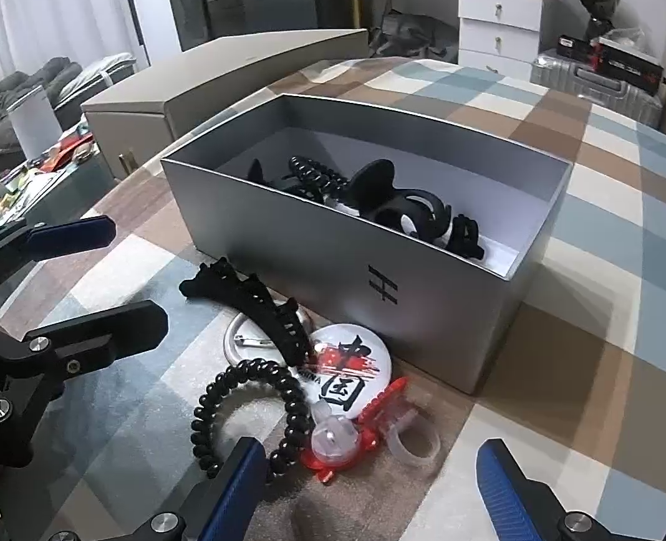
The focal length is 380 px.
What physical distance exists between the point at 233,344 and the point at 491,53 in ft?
5.460

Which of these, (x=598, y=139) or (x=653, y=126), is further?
(x=653, y=126)

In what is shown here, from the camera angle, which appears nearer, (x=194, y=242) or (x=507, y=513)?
(x=507, y=513)

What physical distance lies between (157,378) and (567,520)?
0.174 m

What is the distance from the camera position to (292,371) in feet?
0.502

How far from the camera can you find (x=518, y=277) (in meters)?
0.110

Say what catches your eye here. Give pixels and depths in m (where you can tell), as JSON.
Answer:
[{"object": "clear ring", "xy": [416, 444]}, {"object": "grey box", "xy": [487, 310], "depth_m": 0.109}, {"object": "black spiral hair tie", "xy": [250, 404]}]

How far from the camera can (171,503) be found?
0.400 feet

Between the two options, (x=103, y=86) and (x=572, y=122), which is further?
(x=103, y=86)

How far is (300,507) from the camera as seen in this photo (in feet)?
0.386

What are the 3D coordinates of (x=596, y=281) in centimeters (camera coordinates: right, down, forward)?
(14.5, 0.0, 17.8)

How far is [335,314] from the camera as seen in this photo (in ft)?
0.558

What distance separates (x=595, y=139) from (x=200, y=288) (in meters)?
0.388

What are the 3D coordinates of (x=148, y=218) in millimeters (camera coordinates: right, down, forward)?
(-143, -45, 273)

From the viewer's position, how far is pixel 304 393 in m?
0.145

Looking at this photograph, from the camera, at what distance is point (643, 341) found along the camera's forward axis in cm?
14.6

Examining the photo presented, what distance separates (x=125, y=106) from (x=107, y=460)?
1.591 feet

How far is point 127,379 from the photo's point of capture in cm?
16.8
